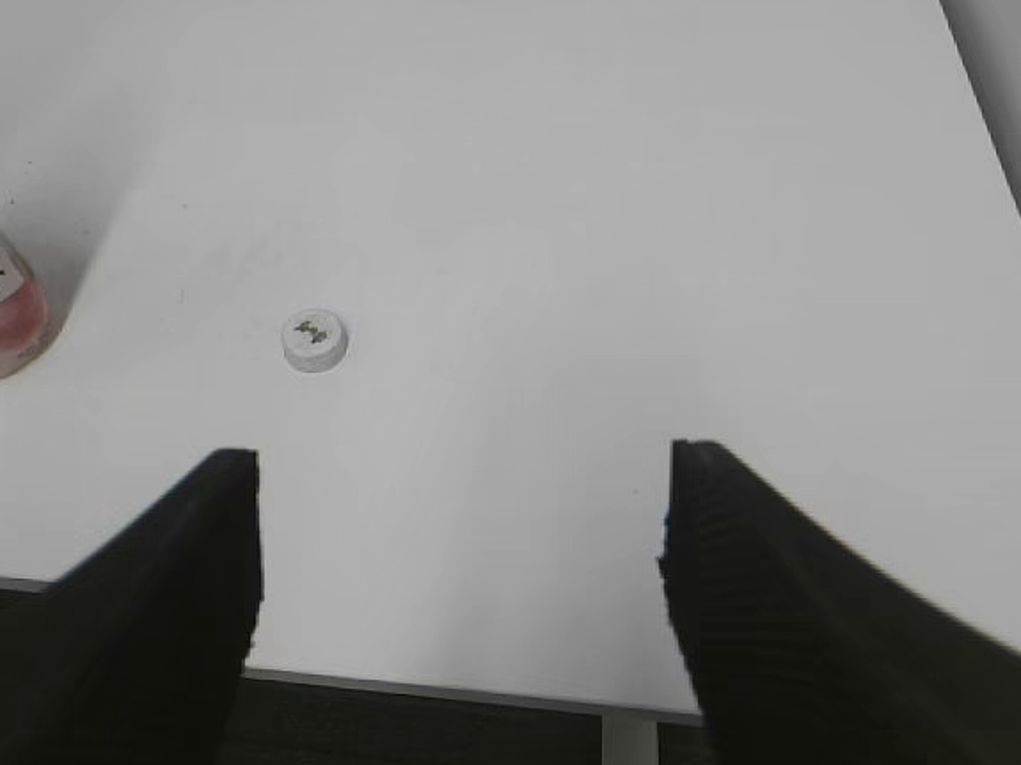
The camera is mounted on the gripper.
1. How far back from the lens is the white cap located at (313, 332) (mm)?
415 mm
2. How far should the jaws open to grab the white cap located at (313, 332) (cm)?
3.0 cm
